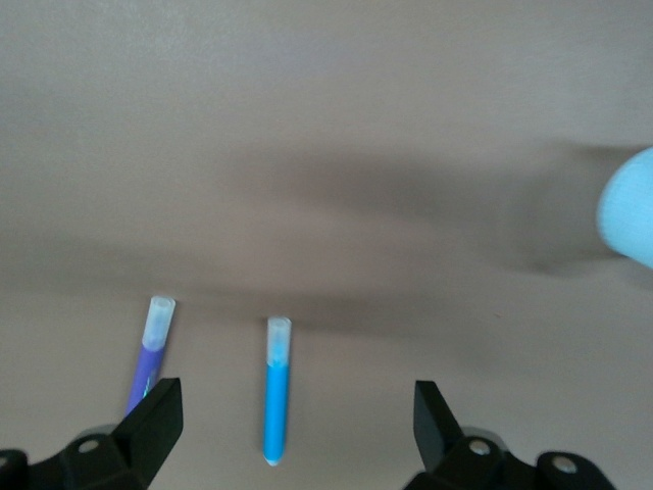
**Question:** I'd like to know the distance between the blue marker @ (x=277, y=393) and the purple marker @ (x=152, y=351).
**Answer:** 9.3 cm

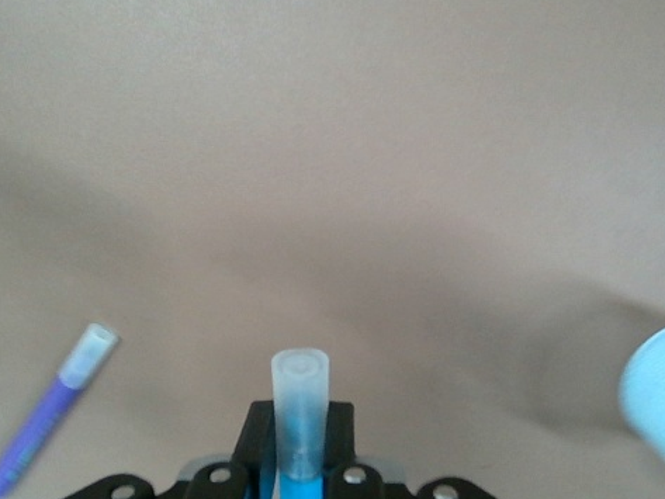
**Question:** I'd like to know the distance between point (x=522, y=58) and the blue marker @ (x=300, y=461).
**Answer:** 22.9 cm

